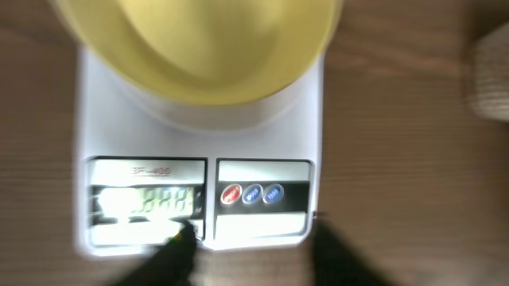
> Is the display on the gripper's right or left side?
left
> Say how far the tool tip is from the pale-yellow bowl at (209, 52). Measure in cm.
10.3
> Distance of the display from the lens? Measure in cm.
15.9
> How much further along its pointing direction must the tool tip go to reach the level of the white scale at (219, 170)? Measure in cm.
7.2
